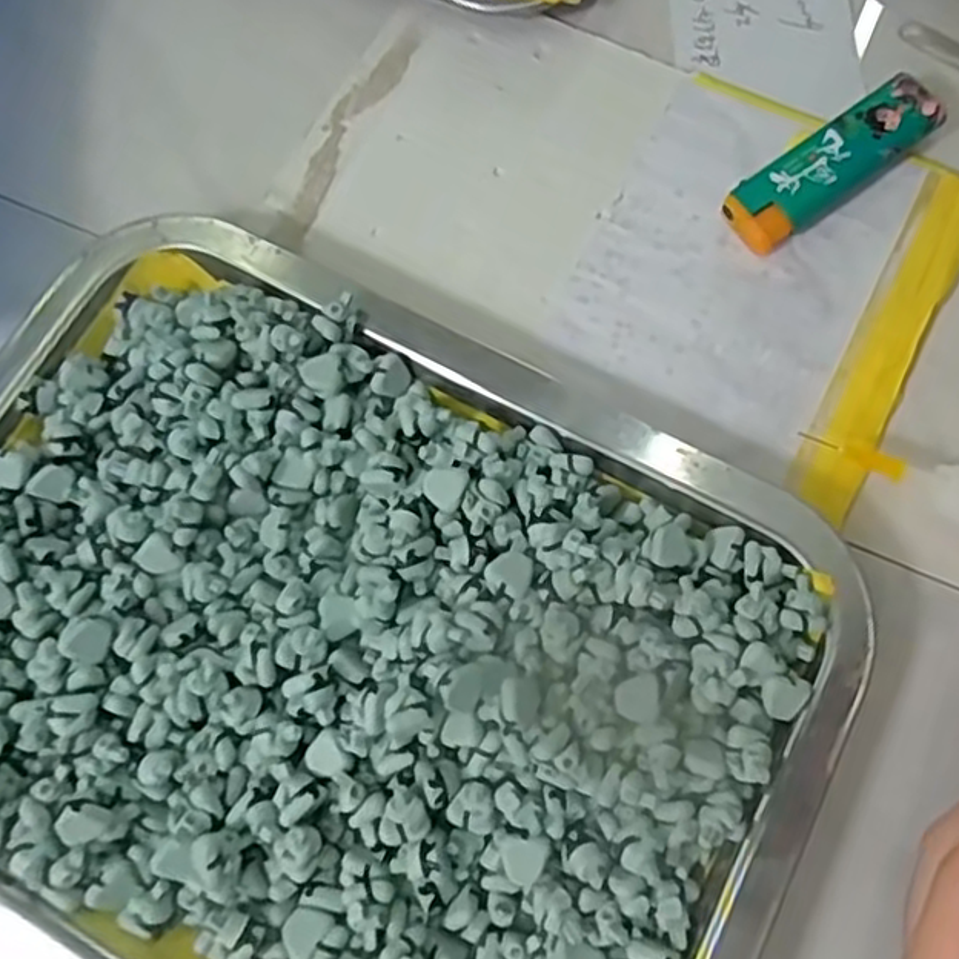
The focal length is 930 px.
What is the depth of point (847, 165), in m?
0.297
